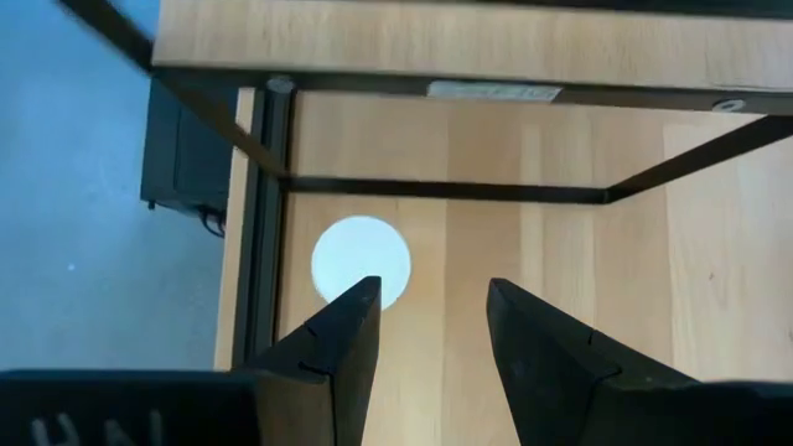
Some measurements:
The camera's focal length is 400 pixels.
TCP to the white cap along tool axis (cm):
7.1
the white cap side relative to gripper (left/right):
left
